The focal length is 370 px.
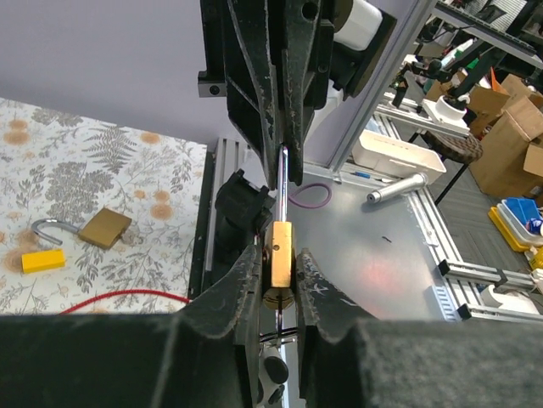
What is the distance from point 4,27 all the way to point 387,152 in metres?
0.879

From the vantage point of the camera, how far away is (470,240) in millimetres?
2410

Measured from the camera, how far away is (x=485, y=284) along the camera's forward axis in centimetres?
79.9

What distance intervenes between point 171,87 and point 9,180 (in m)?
0.350

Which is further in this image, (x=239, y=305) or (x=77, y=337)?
(x=239, y=305)

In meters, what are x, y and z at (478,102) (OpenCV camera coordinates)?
(2.003, -0.982, 3.453)

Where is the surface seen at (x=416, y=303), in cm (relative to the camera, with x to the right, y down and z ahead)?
(28.3, 19.5, 69.9)

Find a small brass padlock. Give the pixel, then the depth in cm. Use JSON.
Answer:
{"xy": [282, 246], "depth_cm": 13.5}

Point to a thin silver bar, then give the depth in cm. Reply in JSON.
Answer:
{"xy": [283, 183], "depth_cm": 15.6}

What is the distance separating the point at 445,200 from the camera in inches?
105.71

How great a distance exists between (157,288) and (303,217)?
339 mm

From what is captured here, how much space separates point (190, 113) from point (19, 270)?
467mm

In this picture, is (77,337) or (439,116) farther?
(439,116)

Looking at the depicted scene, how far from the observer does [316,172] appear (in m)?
0.907

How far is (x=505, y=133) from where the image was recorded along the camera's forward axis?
2.849 m

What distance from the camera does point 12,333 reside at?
0.034m

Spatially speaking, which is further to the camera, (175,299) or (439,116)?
(439,116)

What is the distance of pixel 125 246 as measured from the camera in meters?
0.592

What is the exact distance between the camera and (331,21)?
204mm
